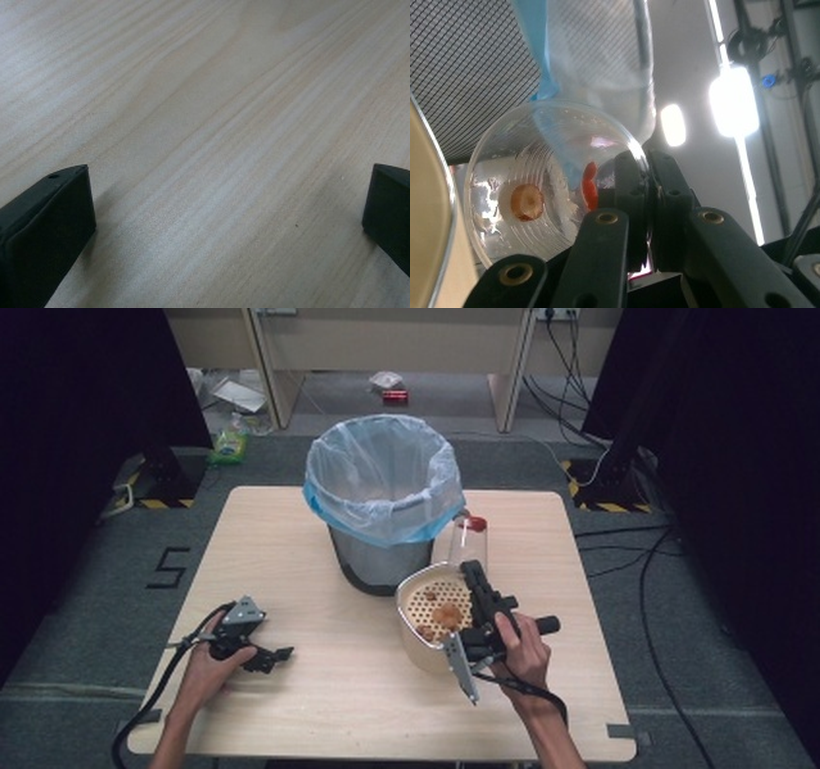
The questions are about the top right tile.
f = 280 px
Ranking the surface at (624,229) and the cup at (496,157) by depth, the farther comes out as the cup at (496,157).
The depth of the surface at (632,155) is 10.9 cm.
